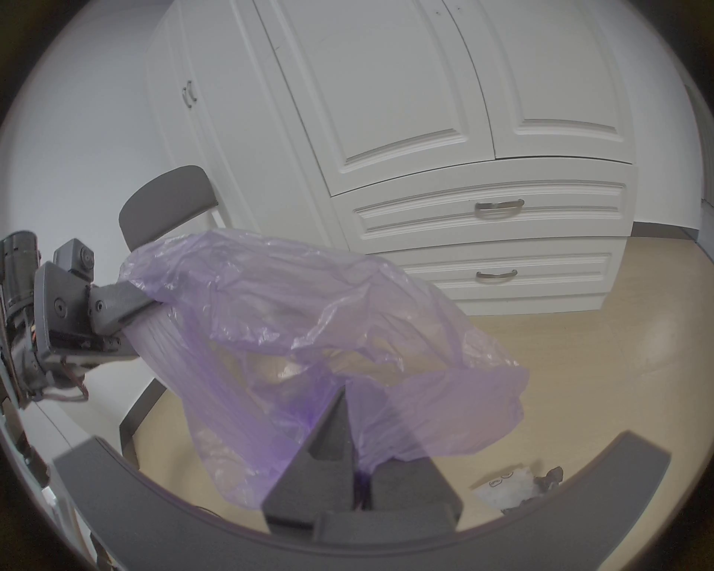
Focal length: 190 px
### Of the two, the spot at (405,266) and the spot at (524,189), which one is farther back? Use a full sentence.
Checking the spot at (405,266) against the spot at (524,189), the farther from the camera turns out to be the spot at (405,266).

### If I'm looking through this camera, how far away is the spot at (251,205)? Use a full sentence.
From the lens, the spot at (251,205) is about 597 millimetres away.

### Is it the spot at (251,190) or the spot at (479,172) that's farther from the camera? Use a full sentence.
Given the spot at (251,190) and the spot at (479,172), the farther one from the lens is the spot at (251,190).

